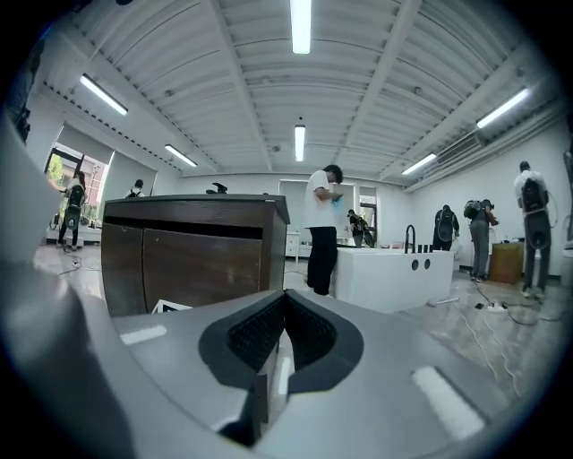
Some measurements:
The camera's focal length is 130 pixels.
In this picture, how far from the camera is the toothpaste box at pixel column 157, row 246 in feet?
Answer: toothpaste box not visible
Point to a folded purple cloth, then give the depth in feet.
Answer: folded purple cloth not found
Quick one: depth of the point at column 232, row 112 in feet?
Answer: about 6.9 feet
Range to the point at column 362, row 187 in feet?
Answer: about 14.2 feet
Which is nearer to us in this shot, the cabinet at pixel column 192, row 246 or the point at column 292, row 236?
Answer: the cabinet at pixel column 192, row 246
